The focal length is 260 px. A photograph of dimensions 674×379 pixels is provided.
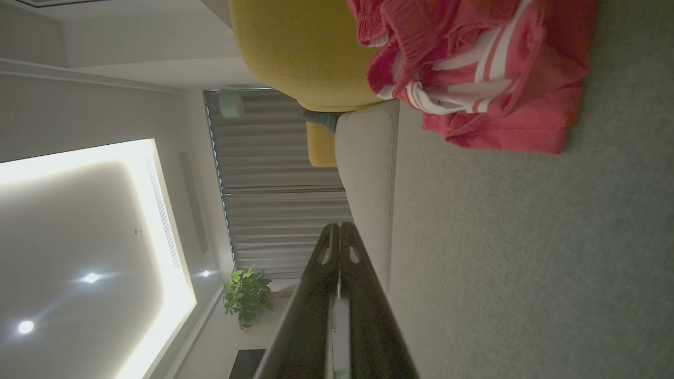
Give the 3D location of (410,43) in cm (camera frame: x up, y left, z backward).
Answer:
(8.1, -3.5, -12.5)

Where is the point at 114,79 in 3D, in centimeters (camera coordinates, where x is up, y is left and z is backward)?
(115.9, 197.1, -220.1)

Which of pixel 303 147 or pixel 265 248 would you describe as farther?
pixel 265 248

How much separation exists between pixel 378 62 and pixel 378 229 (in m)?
0.562

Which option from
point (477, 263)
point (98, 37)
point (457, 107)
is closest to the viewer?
point (457, 107)

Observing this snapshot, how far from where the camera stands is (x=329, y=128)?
8.163 feet

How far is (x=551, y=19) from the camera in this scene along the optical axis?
0.315 feet

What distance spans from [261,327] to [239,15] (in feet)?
12.109

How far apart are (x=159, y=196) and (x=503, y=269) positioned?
11.109ft

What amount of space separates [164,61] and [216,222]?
112.08 inches

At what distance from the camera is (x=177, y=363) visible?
301.4 cm

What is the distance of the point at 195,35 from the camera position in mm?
1595

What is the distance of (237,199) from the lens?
4012mm

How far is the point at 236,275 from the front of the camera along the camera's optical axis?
377.4 centimetres

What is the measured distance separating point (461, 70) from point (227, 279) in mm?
4960

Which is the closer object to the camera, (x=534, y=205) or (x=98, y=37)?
(x=534, y=205)

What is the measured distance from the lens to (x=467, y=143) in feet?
0.583

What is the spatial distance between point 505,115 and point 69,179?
108.20 inches

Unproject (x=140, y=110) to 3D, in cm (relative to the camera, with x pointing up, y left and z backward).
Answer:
(105.3, 207.4, -267.4)

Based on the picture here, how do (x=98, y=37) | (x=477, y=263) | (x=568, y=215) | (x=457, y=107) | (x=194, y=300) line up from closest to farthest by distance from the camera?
(x=568, y=215) < (x=457, y=107) < (x=477, y=263) < (x=98, y=37) < (x=194, y=300)

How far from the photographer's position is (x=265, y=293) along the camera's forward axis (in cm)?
378.1

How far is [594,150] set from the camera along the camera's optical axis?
0.108 m

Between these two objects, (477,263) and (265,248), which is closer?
(477,263)
